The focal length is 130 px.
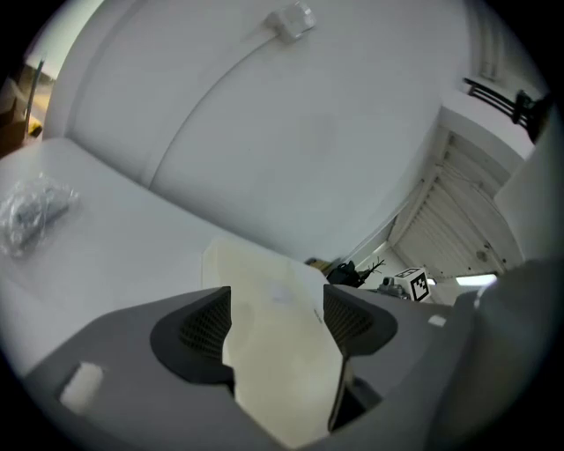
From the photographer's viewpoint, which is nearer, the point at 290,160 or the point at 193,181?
the point at 193,181

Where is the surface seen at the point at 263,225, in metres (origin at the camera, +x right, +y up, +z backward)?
(-0.069, -0.008, -0.546)

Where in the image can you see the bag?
[35, 210]

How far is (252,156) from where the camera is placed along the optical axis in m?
0.340

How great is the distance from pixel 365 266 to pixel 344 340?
4658 millimetres

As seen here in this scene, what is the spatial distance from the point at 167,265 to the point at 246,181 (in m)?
0.299

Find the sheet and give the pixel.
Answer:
(265, 295)

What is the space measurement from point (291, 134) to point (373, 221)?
1302 mm

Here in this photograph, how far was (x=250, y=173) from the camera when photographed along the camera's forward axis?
1.224ft

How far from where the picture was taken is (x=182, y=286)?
0.173 meters

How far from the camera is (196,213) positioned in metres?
0.371

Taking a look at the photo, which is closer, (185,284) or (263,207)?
(185,284)

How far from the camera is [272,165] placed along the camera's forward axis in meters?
0.385

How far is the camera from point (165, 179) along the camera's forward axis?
0.269 meters

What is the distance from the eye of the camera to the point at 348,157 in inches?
19.12

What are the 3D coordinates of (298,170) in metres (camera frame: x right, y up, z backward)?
(0.061, 0.185, -0.436)

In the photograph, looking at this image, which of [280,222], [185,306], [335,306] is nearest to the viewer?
[185,306]

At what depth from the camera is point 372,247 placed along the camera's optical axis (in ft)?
10.969

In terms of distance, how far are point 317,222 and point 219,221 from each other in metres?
0.498
